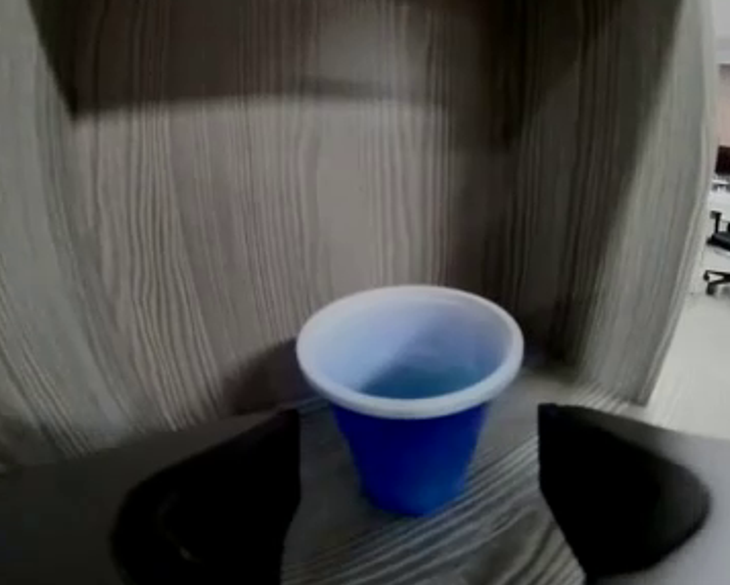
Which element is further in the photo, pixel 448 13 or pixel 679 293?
pixel 448 13

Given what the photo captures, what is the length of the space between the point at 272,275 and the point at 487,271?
0.476ft

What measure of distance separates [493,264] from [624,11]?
0.18 metres

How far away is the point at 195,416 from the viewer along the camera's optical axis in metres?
0.16

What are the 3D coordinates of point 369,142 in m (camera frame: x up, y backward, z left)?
(0.077, -0.148, 0.000)

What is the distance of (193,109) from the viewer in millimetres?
112

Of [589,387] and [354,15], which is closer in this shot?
[354,15]

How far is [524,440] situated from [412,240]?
130 millimetres

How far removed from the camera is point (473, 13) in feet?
0.45

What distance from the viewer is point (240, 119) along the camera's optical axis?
122mm

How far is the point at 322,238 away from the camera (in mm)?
157

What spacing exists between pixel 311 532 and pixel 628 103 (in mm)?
248

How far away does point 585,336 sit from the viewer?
16.2cm

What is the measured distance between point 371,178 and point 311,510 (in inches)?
6.33

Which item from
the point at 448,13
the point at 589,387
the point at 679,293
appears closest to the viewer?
the point at 679,293

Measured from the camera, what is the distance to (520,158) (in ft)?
0.57

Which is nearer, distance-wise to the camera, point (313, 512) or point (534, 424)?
point (313, 512)

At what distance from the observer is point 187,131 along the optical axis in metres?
0.12

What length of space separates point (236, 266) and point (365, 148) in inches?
3.39

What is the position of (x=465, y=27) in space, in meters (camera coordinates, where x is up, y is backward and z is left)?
(0.159, -0.140, -0.054)

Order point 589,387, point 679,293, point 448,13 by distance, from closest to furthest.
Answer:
point 679,293 → point 448,13 → point 589,387

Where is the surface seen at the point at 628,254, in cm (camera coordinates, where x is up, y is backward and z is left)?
(1.8, -12.7, -13.8)

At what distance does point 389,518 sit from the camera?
0.391ft
